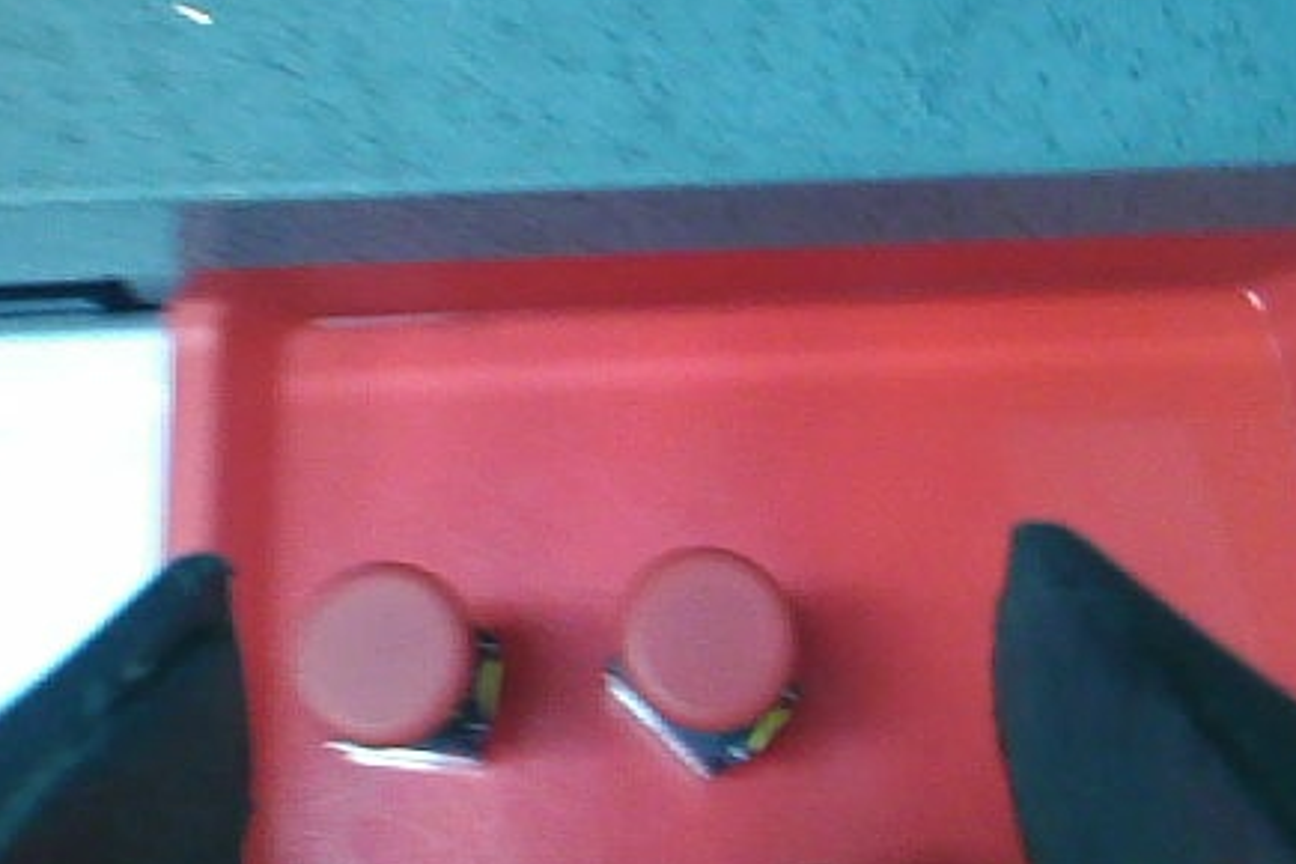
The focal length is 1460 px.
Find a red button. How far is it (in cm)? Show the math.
Pixel: (385, 642)
Edge pixels: (385, 564), (385, 746)
Apparent size = 746 - 564 = 182 px
True size ≈ 3.6 cm
Depth = focal length · true size / apparent size = 1460 · 3.6 / 182 = 28.9 cm
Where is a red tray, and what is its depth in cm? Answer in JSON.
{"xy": [525, 427], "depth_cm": 40.3}
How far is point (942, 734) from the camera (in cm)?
37.2
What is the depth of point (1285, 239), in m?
0.39
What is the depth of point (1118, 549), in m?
0.39
